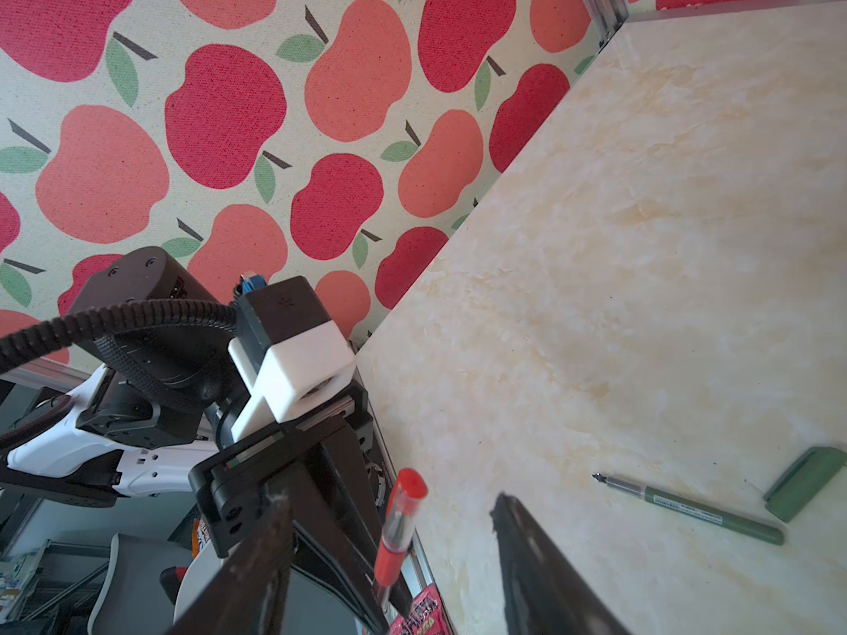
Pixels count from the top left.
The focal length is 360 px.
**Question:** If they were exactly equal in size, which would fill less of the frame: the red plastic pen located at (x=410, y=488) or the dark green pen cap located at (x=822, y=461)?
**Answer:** The dark green pen cap

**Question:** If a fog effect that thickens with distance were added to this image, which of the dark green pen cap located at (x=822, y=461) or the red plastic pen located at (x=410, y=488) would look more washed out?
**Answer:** The dark green pen cap

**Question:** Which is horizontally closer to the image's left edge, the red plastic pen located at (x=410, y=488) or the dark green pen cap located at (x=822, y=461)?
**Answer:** The red plastic pen

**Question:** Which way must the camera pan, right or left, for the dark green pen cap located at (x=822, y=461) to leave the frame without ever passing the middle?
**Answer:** Left

